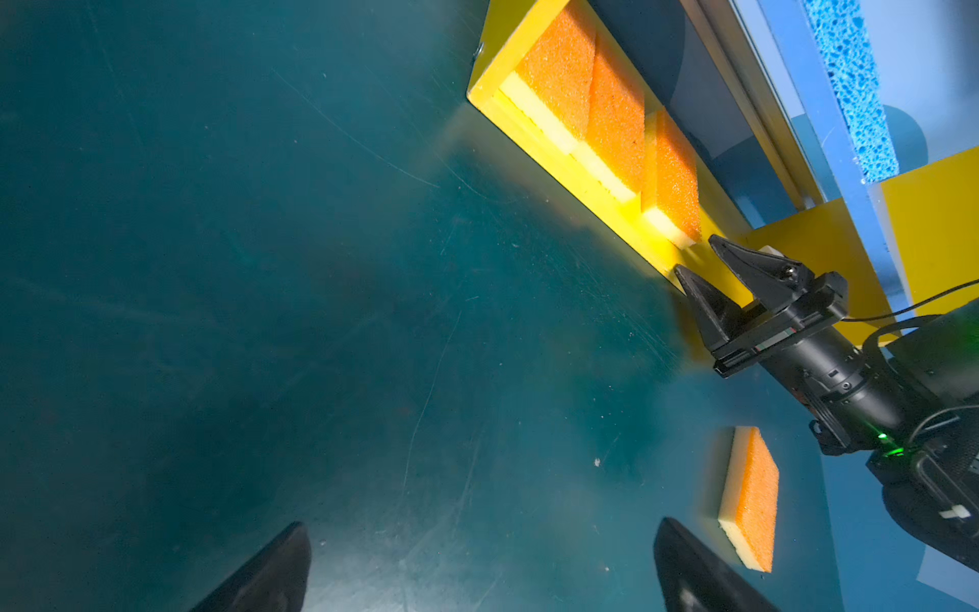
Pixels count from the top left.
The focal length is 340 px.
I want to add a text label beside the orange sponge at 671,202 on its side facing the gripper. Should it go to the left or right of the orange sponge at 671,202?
left
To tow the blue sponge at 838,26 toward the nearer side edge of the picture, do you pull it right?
yes
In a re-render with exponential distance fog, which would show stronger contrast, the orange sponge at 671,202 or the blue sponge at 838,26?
the blue sponge
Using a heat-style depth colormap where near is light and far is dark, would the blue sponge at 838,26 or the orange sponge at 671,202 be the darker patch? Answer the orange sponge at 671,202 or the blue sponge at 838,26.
the orange sponge
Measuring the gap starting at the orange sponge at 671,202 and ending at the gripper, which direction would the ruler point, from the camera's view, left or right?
left
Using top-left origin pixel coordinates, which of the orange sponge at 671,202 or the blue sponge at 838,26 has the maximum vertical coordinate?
the orange sponge
